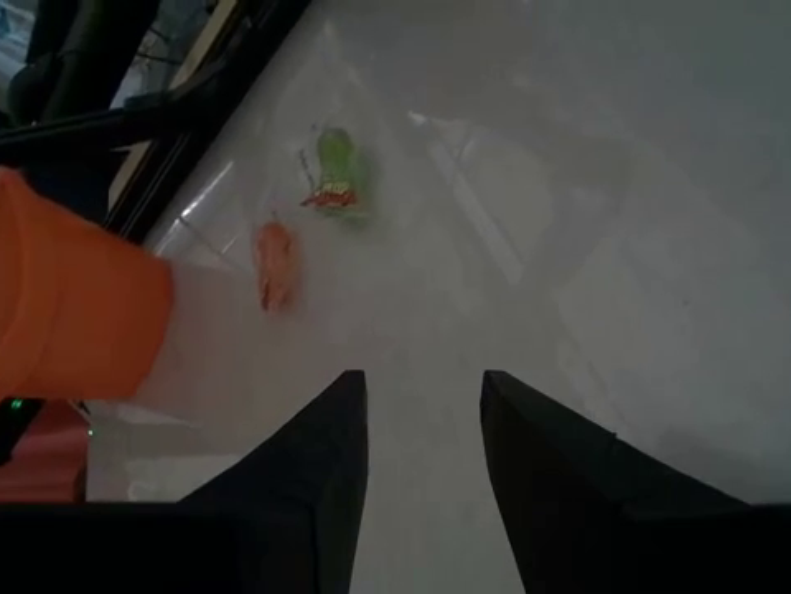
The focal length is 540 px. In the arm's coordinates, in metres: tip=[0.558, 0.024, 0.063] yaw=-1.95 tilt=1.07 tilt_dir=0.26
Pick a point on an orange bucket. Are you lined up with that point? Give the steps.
Orange bucket: at (50, 304)
Going straight down, the gripper lands at: (582, 429)
Offset right in the image ≈ -0.244 m
Offset up in the image ≈ 0.089 m
Image right, in the arm's axes = (cos(yaw), sin(yaw)) = (cos(-1.95), sin(-1.95)) = (-0.370, -0.929)
Image up, in the arm's axes = (-sin(yaw), cos(yaw)) = (0.929, -0.370)
Move = offset right × image right + offset up × image up = -0.244 × (-0.370, -0.929) + 0.089 × (0.929, -0.370) = (0.173, 0.194) m
Target = tip + move = (0.558, 0.024) + (0.173, 0.194) = (0.731, 0.218) m
Distance to move = √(0.173² + 0.194²) = 0.260 m
Lined up (within 0.02 m)? 0.260 ≥ 0.02, so no
